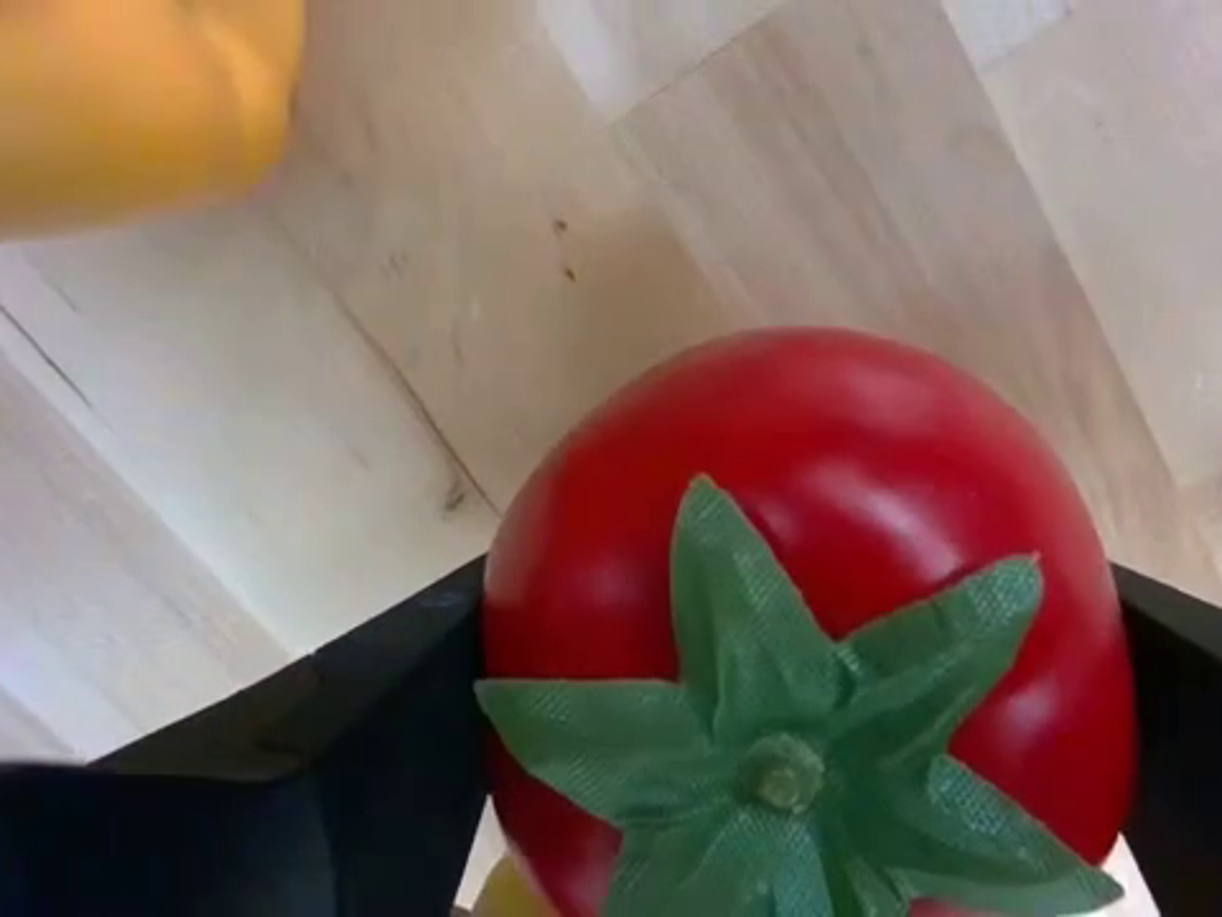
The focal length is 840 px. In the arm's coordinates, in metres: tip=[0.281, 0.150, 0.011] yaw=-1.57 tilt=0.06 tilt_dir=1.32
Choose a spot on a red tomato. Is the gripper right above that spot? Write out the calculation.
Red tomato: pixel (808, 612)
Spot straight below the gripper: (809, 596)
Error right in the picture ≈ -0.002 m
Error up in the picture ≈ 0.019 m
Picture right, in the arm's axes = (cos(yaw), sin(yaw)) = (cos(-1.57), sin(-1.57)) = (0.001, -1.000)
Picture up, in the arm's axes = (-sin(yaw), cos(yaw)) = (1.000, 0.001)
Move = error right × picture right + error up × picture up = -0.002 × (0.001, -1.000) + 0.019 × (1.000, 0.001) = (0.019, 0.002) m
Target = tip + move = (0.281, 0.150) + (0.019, 0.002) = (0.300, 0.152) m
Distance to move = √(0.019² + 0.002²) = 0.019 m
Lined up (within 0.02 m)? 0.019 < 0.02, so yes
